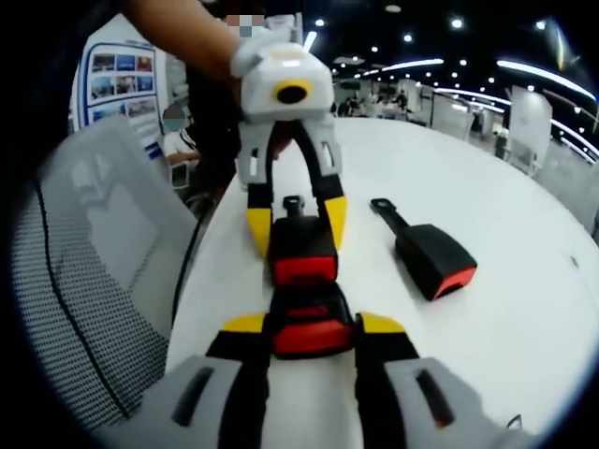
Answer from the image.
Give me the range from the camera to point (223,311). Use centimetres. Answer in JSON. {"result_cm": 13.6}
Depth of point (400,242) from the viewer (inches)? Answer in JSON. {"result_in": 6.4}
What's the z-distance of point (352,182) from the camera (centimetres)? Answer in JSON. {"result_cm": 31.1}
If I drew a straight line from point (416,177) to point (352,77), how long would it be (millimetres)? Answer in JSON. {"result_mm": 6128}
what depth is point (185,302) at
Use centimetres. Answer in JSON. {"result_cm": 14.1}
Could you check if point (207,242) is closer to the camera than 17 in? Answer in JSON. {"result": true}
